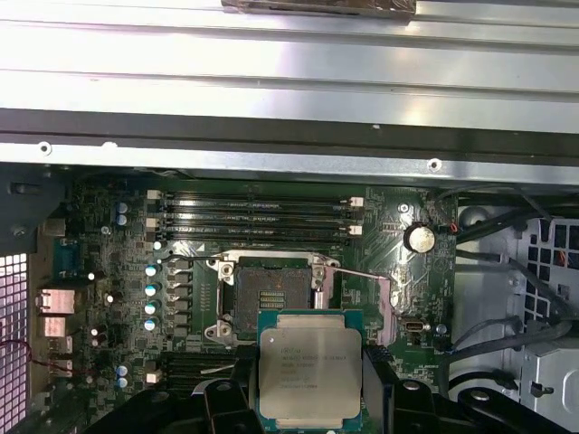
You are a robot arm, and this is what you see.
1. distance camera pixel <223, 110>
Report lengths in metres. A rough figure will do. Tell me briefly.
Roughly 0.30 metres from the viewpoint.
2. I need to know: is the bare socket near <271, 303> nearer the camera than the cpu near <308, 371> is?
No
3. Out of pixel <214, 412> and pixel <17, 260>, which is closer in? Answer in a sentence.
Pixel <214, 412> is closer.
